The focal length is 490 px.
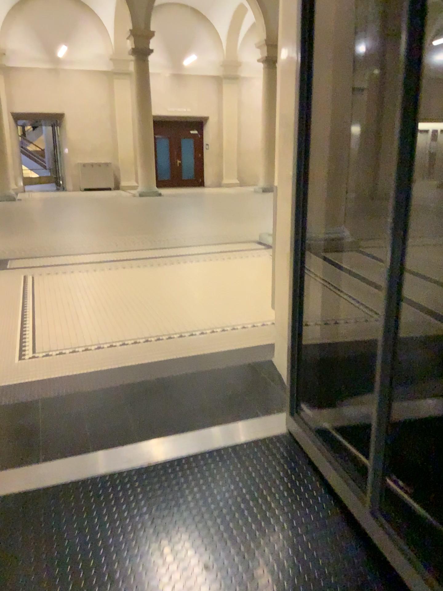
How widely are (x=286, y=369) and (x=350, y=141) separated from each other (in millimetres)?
1203

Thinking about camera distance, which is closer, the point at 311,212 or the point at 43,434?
the point at 311,212

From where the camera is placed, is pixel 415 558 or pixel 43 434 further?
pixel 43 434

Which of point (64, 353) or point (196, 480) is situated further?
point (64, 353)

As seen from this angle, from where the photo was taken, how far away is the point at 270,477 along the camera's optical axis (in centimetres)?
194

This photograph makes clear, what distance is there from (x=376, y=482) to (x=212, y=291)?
3.17 meters

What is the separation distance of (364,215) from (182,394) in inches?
54.4

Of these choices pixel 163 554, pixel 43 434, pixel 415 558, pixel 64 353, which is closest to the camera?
pixel 415 558

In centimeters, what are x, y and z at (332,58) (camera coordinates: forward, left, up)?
(178, -40, 84)

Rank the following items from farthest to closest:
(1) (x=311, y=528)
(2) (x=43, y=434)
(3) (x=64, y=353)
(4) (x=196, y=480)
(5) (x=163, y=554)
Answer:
1. (3) (x=64, y=353)
2. (2) (x=43, y=434)
3. (4) (x=196, y=480)
4. (1) (x=311, y=528)
5. (5) (x=163, y=554)

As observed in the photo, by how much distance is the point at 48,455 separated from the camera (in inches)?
80.9

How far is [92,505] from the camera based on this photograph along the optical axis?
1768 millimetres

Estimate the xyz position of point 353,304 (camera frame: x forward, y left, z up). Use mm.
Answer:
(1864, -503, -60)

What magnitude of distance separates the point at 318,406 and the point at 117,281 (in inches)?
129

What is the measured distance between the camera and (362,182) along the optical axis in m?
1.75

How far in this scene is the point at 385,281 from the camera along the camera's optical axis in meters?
1.60

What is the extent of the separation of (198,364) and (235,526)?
1392 millimetres

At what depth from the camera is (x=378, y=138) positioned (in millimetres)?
1636

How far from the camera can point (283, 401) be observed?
8.13 ft

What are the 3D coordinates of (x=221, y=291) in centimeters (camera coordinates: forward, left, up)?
(458, -1, -2)

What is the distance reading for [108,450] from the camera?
6.78ft

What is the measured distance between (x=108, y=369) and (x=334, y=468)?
1.59 m

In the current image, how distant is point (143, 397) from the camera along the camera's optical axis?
257 cm
